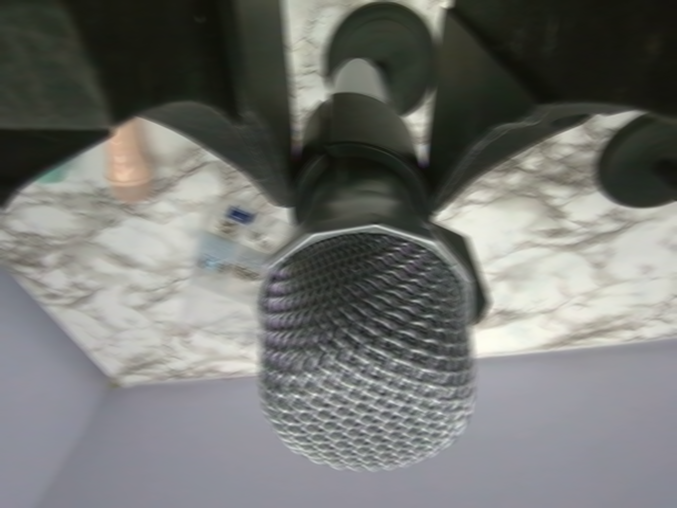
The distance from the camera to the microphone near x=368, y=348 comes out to 7.6 centimeters.
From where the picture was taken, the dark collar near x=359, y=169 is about 11.7 centimeters away.
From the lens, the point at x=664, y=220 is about 47.3 centimeters away.
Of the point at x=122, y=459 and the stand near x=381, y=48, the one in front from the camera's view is the stand near x=381, y=48.
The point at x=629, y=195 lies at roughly 44.2 centimeters from the camera.
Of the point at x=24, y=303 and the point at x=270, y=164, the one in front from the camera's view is the point at x=270, y=164.
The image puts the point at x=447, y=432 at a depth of 8.3 centimeters.
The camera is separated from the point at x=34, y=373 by 70.7 centimeters.
